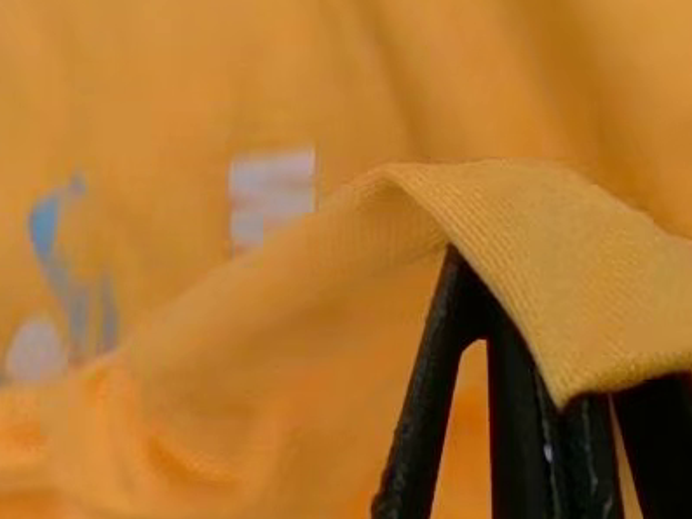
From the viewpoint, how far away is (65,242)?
11.01 inches

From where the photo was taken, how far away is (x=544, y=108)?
0.203 meters

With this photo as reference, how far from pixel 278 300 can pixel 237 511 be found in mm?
60

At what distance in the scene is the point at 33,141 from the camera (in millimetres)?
284

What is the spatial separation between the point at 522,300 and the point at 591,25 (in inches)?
3.85

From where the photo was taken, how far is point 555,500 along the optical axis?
9.5 centimetres

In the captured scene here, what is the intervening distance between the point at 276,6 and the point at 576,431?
157 millimetres

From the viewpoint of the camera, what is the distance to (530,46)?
0.664 ft

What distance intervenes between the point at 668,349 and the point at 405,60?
0.416 ft

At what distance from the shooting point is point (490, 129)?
0.208 metres

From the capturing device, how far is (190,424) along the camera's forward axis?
8.05 inches

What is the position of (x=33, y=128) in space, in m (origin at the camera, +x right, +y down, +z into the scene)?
(-0.077, -0.033, 0.284)

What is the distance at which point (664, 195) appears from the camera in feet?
0.624

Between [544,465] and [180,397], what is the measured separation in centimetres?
11.1

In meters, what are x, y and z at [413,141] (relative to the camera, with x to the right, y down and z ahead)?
(0.013, -0.023, 0.218)

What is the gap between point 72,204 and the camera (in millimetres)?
278

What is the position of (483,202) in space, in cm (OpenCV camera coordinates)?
(1.5, -0.6, 12.3)
